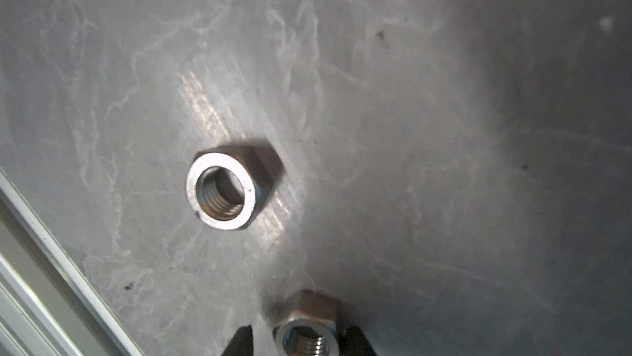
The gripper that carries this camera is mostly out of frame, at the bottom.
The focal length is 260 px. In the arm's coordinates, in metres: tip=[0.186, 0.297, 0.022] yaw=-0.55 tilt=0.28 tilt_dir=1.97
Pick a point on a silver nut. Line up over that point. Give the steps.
Silver nut: pixel (308, 325)
Where the gripper would land: (296, 339)
Error right in the picture ≈ 0.005 m
Error up in the picture ≈ 0.009 m
Picture right, in the arm's axes = (cos(yaw), sin(yaw)) = (cos(-0.55), sin(-0.55)) = (0.853, -0.523)
Picture up, in the arm's axes = (-sin(yaw), cos(yaw)) = (0.523, 0.853)
Move = error right · picture right + error up · picture up = 0.005 · (0.853, -0.523) + 0.009 · (0.523, 0.853) = (0.009, 0.005) m
New position = tip + move = (0.186, 0.297) + (0.009, 0.005) = (0.195, 0.302) m
Length of the move = √(0.009² + 0.005²) = 0.010 m
Lined up before moving (within 0.02 m)? 0.010 < 0.02, so yes
